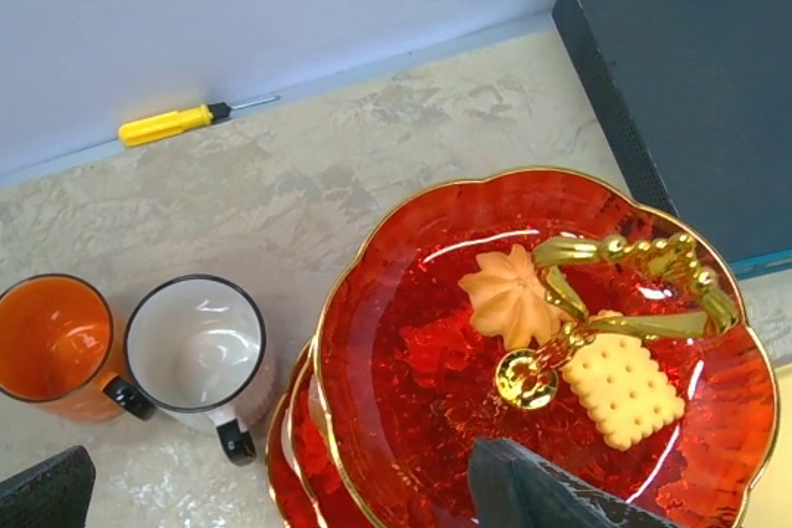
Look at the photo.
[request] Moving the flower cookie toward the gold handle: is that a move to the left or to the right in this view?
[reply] Right.
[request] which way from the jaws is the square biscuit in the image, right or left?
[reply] Right.
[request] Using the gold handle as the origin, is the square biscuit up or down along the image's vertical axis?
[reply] Down.
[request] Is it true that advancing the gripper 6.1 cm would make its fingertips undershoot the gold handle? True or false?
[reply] True.
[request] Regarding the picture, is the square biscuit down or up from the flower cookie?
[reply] Down.
